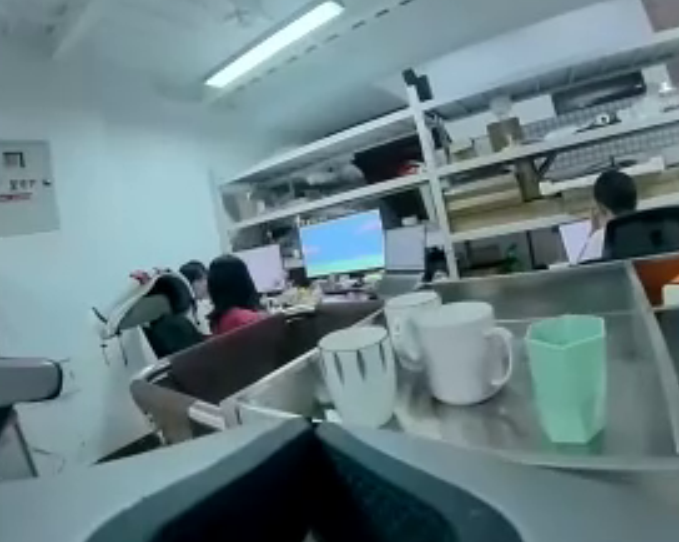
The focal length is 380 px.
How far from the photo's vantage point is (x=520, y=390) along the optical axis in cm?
39.3

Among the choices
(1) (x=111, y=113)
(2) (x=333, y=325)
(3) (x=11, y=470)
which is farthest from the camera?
(1) (x=111, y=113)

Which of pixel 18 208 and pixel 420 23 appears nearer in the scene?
pixel 18 208

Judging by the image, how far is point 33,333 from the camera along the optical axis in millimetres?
1769

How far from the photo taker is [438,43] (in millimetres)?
2664

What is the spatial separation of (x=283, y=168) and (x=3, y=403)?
3.288 m

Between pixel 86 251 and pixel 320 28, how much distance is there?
2.440 metres

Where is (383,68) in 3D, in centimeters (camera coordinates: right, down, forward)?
(38.9, -170.2, 291.9)

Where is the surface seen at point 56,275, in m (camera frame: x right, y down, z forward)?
(-1.693, 0.059, 1.924)

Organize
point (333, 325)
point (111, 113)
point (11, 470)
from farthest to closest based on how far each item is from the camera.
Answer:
point (111, 113)
point (11, 470)
point (333, 325)

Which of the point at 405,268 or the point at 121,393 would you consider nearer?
the point at 405,268

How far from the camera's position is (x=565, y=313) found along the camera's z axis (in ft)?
1.791

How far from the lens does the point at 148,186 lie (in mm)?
2725

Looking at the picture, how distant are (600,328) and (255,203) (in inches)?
122.90

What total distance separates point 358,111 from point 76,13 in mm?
2962

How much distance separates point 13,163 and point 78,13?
3.179 ft

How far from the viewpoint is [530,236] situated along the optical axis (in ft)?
11.385

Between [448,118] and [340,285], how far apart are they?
1448mm

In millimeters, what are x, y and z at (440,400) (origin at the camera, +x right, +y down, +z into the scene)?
(114, 147, 415)

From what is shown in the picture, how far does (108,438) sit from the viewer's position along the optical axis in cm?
205.8

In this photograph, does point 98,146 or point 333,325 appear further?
point 98,146

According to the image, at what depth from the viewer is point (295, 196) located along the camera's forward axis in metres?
3.589

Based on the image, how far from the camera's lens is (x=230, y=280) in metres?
1.598
